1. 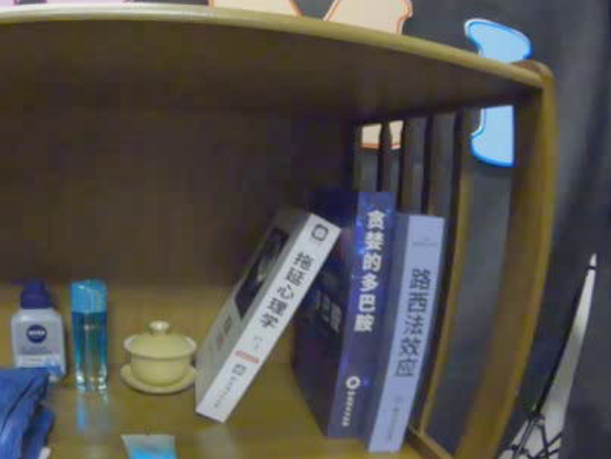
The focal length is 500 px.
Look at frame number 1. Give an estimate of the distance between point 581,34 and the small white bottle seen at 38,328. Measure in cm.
about 116.7 cm
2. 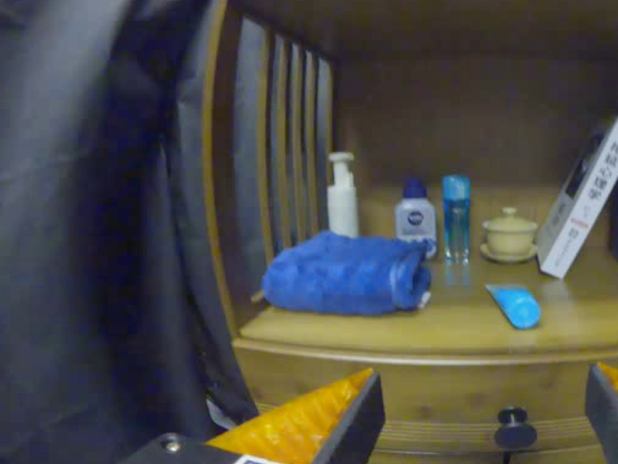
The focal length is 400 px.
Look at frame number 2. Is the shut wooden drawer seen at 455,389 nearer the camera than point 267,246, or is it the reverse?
the shut wooden drawer seen at 455,389
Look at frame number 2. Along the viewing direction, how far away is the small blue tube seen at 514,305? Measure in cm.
about 33.0 cm
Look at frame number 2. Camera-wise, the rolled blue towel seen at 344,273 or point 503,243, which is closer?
the rolled blue towel seen at 344,273
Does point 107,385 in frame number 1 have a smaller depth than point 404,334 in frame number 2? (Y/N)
N
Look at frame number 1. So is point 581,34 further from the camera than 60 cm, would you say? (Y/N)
Y
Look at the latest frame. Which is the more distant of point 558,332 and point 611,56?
point 611,56
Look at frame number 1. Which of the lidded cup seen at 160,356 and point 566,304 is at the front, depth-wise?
the lidded cup seen at 160,356
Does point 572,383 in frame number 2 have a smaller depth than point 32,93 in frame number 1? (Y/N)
Y
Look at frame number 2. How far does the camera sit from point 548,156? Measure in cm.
about 54.3 cm
